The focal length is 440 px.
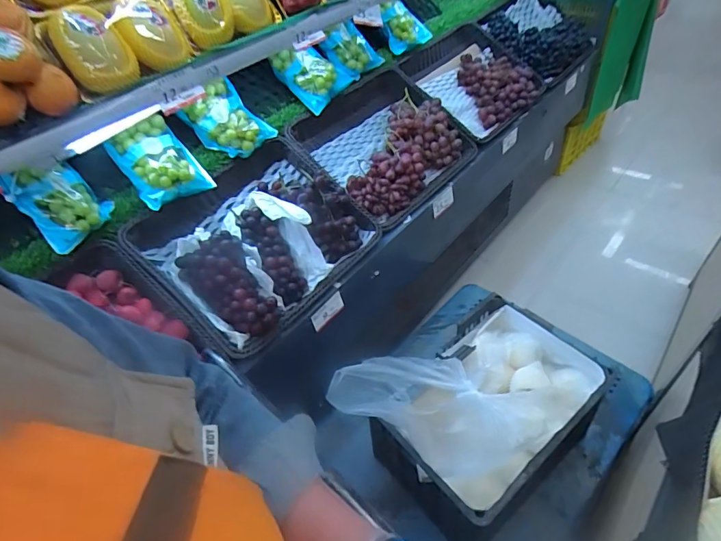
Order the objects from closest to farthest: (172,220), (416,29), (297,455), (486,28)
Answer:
1. (297,455)
2. (172,220)
3. (416,29)
4. (486,28)

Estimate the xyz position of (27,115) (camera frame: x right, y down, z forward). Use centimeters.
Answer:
(-53.8, -25.0, 71.4)

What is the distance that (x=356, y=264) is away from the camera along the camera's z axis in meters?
1.093

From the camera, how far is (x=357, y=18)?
1199 millimetres

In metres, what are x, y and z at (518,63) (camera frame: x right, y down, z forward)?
(0.612, -0.803, 1.716)

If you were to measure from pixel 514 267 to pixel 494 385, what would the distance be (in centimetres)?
109.3

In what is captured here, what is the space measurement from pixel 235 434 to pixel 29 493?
18.4 cm

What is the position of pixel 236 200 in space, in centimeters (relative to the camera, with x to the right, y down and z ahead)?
(-31.9, -17.8, 113.5)

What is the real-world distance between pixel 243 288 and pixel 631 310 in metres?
1.483

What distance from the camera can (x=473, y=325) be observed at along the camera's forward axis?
117.1 cm

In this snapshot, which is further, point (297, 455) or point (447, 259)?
point (447, 259)

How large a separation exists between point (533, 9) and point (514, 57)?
1.714 feet

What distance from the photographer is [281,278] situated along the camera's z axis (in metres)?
1.020

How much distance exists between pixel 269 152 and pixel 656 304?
1.510 meters

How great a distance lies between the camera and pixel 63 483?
0.516 feet

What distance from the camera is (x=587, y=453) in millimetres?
1162

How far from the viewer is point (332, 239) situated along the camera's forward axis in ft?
3.743

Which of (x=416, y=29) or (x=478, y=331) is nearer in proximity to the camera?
(x=478, y=331)

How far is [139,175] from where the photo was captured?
38.87 inches

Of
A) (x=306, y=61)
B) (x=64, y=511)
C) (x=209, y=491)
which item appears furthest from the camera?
(x=306, y=61)

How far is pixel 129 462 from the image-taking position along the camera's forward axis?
177 mm

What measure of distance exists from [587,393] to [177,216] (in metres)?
1.062

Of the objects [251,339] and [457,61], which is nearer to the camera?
[251,339]
